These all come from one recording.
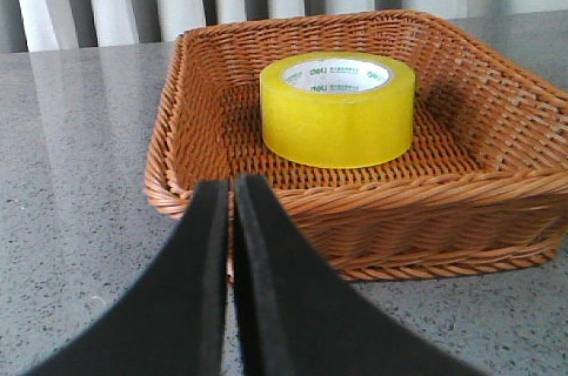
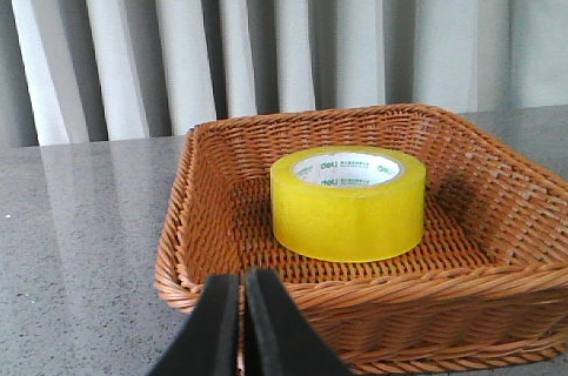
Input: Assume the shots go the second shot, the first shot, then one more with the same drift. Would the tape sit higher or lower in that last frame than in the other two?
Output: higher
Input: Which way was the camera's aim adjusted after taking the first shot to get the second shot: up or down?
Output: up
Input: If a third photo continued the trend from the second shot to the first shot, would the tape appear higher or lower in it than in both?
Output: higher
